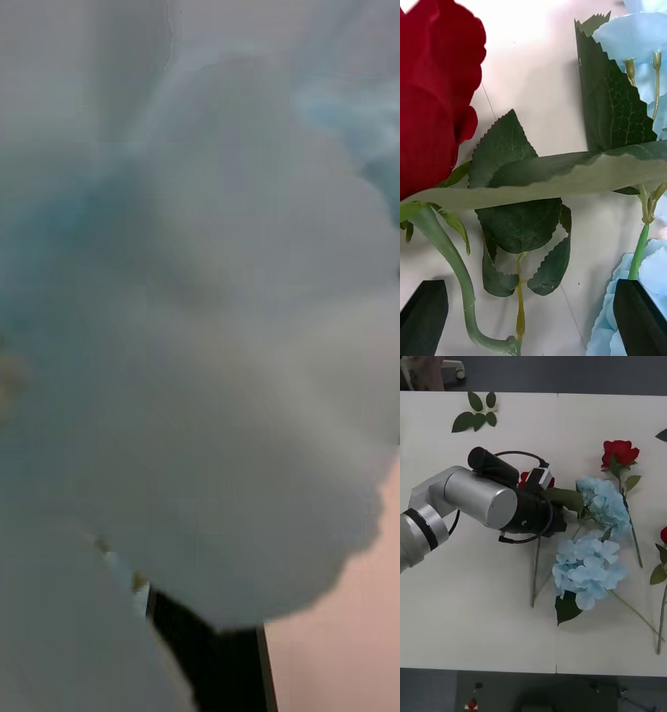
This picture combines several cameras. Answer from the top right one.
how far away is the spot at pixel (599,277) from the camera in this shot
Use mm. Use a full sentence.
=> The range from the camera to the spot at pixel (599,277) is 150 mm.
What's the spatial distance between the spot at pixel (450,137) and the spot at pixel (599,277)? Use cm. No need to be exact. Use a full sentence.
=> The actual distance between the spot at pixel (450,137) and the spot at pixel (599,277) is close to 14 cm.
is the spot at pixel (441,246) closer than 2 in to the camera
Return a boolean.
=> false
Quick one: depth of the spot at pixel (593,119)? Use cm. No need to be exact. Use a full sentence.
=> The distance from the camera to the spot at pixel (593,119) is 13 cm.
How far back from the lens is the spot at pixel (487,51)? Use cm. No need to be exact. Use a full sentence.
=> Seen from the camera, the spot at pixel (487,51) lies at a depth of 12 cm.
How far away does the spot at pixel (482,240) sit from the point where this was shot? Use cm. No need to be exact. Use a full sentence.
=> The estimated depth of the spot at pixel (482,240) from the camera is 12 cm.
